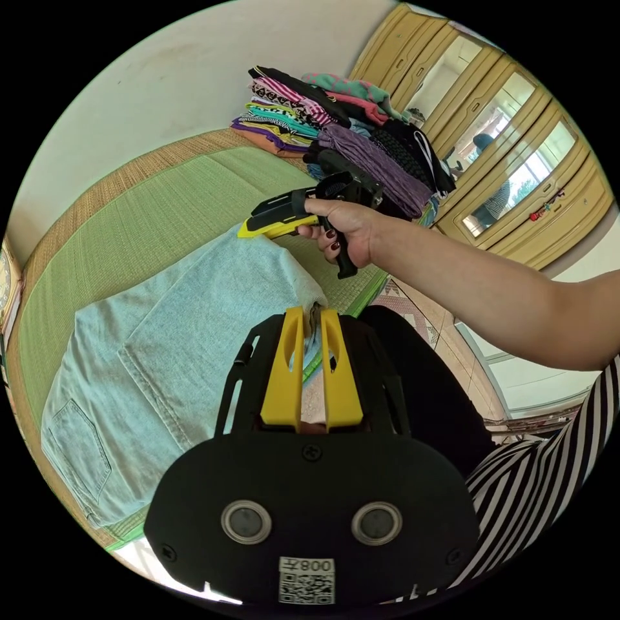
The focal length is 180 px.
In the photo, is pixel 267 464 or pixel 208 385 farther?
pixel 208 385

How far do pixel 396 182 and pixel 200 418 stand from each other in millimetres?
730

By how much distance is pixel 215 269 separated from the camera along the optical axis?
289mm

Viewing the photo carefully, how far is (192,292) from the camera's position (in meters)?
0.267

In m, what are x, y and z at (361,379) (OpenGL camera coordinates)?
(0.022, -0.028, -0.077)

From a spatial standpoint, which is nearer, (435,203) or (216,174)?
(216,174)

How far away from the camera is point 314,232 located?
23.6cm

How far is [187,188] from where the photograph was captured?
13.81 inches

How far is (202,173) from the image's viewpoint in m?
0.386

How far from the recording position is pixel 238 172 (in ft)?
1.401

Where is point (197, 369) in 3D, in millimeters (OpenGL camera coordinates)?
(-172, -76, -230)

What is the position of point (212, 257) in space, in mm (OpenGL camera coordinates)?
(-188, 111, -295)

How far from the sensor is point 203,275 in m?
0.282

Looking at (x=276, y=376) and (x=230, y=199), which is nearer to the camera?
(x=276, y=376)

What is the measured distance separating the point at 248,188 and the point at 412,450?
57.7 centimetres

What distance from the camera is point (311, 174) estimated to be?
0.513m

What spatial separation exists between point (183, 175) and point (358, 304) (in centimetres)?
63.5

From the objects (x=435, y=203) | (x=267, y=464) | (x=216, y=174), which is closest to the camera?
(x=267, y=464)

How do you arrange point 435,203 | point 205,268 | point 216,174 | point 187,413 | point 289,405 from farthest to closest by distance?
point 435,203, point 216,174, point 205,268, point 187,413, point 289,405

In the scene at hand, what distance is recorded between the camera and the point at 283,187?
1.467 feet

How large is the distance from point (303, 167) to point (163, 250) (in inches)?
21.87

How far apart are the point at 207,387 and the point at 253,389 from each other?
0.699ft

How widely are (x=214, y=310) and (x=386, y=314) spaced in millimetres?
310
